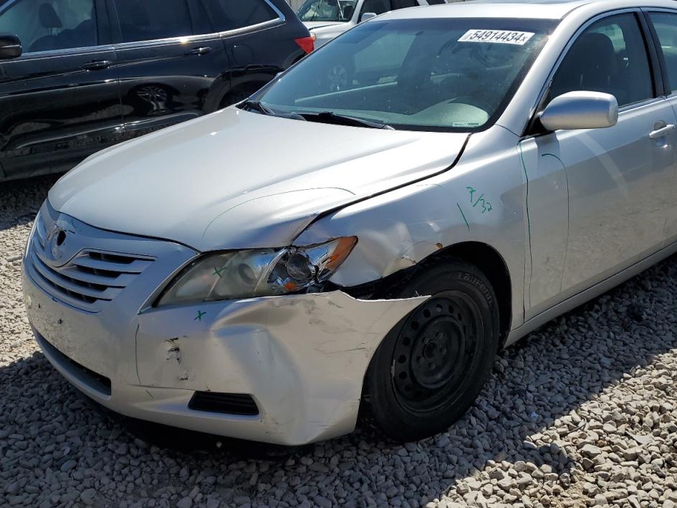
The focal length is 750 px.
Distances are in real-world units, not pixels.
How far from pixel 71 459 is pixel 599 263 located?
2511mm

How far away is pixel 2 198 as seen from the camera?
6816 millimetres

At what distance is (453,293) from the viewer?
286 centimetres

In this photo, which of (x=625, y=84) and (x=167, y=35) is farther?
(x=167, y=35)

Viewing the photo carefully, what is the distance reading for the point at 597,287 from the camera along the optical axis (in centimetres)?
368

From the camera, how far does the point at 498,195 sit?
2953mm

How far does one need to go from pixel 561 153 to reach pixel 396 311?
118cm

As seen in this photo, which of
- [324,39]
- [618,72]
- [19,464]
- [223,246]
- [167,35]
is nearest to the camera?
[223,246]

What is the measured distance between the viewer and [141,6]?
6843 mm

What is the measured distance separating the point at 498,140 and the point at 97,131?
170 inches

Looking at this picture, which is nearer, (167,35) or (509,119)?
(509,119)

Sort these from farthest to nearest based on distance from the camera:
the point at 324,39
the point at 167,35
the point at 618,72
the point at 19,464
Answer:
1. the point at 324,39
2. the point at 167,35
3. the point at 618,72
4. the point at 19,464

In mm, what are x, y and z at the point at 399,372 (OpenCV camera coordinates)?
(230, 448, 2805)

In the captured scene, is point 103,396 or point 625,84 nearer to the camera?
point 103,396

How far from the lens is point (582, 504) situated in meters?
2.66

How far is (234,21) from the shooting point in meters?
7.33

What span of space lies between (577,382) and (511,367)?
0.32 m

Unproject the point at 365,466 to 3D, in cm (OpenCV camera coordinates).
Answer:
(10, 82, 287)

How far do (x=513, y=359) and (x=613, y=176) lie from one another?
1.00 metres

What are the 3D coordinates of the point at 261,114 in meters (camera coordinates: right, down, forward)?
(-0.39, -0.71, 3.80)

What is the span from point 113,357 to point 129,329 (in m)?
0.14

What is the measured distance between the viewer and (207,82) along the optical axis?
6910 mm

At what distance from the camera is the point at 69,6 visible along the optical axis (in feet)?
21.2
